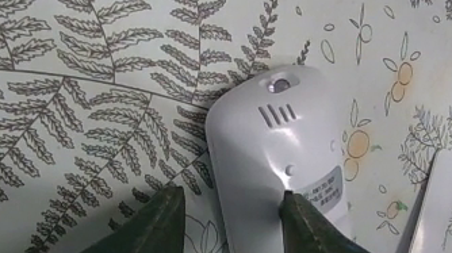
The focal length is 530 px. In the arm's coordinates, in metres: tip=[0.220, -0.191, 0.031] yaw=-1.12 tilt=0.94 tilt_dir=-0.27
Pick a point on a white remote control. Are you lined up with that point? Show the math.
White remote control: at (272, 129)
Spot straight below the gripper: (226, 202)
Offset right in the image ≈ 0.008 m
Offset up in the image ≈ 0.022 m
Image right, in the arm's axes = (cos(yaw), sin(yaw)) = (cos(-1.12), sin(-1.12)) = (0.436, -0.900)
Image up, in the arm's axes = (-sin(yaw), cos(yaw)) = (0.900, 0.436)
Move = offset right × image right + offset up × image up = 0.008 × (0.436, -0.900) + 0.022 × (0.900, 0.436) = (0.023, 0.002) m
Target = tip + move = (0.220, -0.191) + (0.023, 0.002) = (0.243, -0.189) m
Distance to move = √(0.023² + 0.002²) = 0.023 m
Lined up (within 0.02 m)? 0.023 ≥ 0.02, so no
